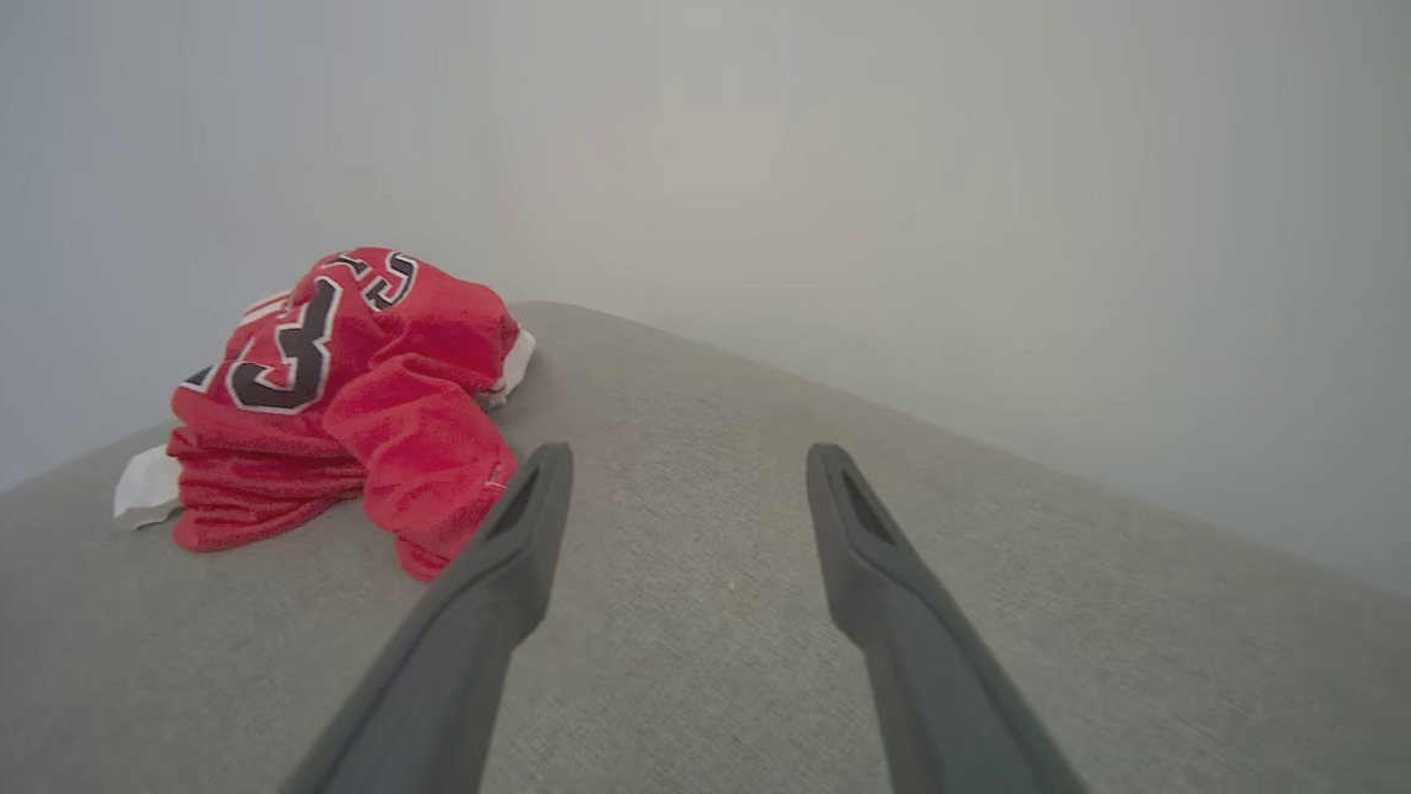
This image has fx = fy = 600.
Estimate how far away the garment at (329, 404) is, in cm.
27.6
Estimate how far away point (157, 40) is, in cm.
65.7
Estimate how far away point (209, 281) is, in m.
0.756
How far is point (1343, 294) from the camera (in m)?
0.303
